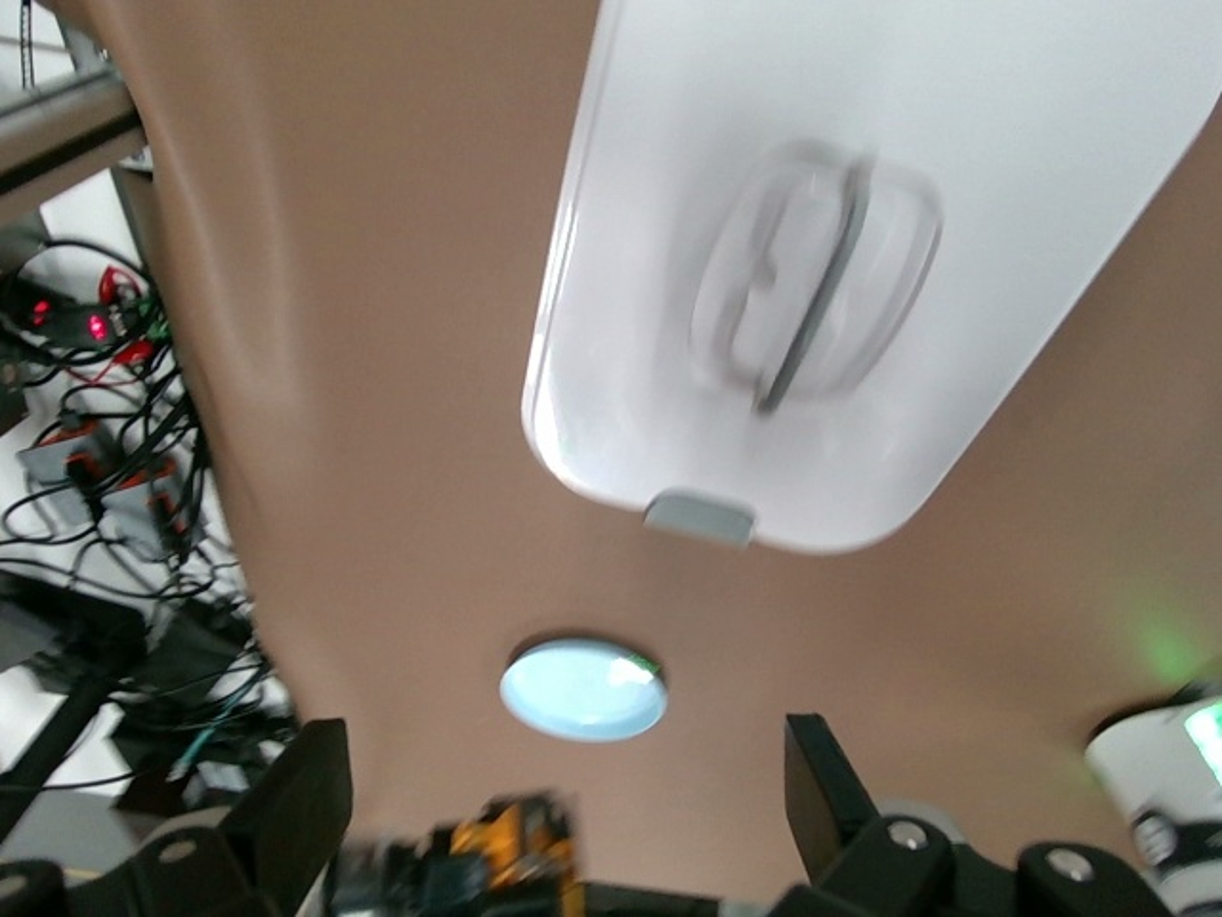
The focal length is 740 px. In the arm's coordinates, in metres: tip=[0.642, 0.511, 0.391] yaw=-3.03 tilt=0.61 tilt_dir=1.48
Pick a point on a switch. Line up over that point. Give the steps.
Switch: pixel (501, 856)
Spot straight below the gripper: (652, 262)
Offset right in the picture ≈ -0.032 m
Offset up in the picture ≈ -0.119 m
Picture right, in the arm's axes = (cos(yaw), sin(yaw)) = (cos(-3.03), sin(-3.03)) = (-0.994, -0.111)
Picture up, in the arm's axes = (-sin(yaw), cos(yaw)) = (0.111, -0.994)
Move = offset right * picture right + offset up * picture up = -0.032 * (-0.994, -0.111) + (-0.119) * (0.111, -0.994) = (0.019, 0.122) m
Goal = tip + move = (0.642, 0.511) + (0.019, 0.122) = (0.661, 0.633) m
Length of the move = sqrt(0.019^2 + 0.122^2) = 0.123 m
Already lined up (within 0.02 m)? 0.123 >= 0.02, so no
